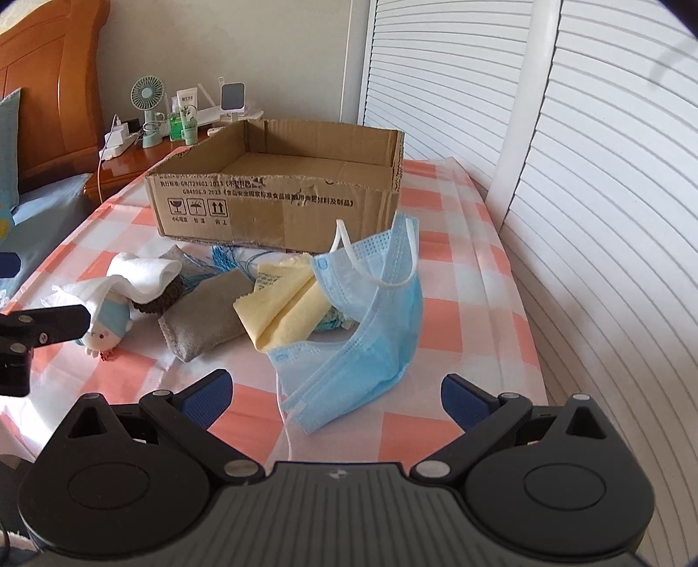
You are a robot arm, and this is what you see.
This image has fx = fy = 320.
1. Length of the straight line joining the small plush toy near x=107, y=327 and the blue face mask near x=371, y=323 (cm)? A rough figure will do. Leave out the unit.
19
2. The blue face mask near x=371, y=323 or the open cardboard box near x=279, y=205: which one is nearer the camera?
blue face mask
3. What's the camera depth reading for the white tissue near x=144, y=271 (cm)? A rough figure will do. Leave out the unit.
22
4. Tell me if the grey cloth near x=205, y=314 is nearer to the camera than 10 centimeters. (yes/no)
No
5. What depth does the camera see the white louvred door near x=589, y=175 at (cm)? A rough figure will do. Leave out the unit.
26
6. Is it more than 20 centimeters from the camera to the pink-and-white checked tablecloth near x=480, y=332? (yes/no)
Yes
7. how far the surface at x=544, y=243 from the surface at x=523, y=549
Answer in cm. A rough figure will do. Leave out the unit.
41
